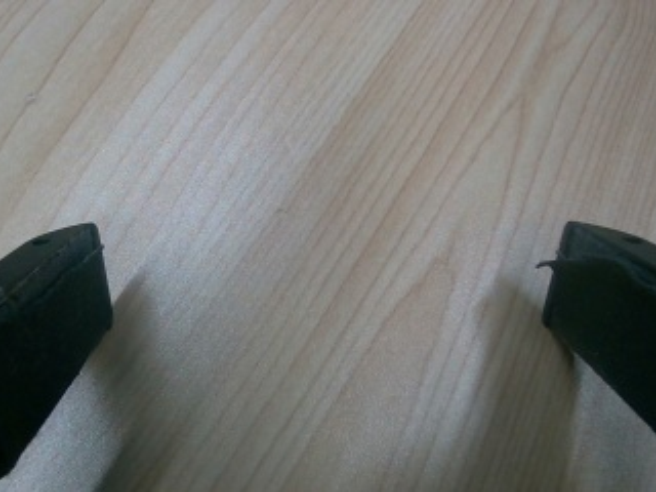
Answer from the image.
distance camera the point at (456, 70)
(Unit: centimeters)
12.7 centimeters from the camera.
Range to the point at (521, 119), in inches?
About 4.8 inches from the camera.
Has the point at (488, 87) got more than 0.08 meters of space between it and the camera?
Yep
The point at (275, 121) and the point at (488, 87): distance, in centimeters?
That's roughly 6.0 centimeters.
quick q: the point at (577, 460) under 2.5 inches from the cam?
Nope
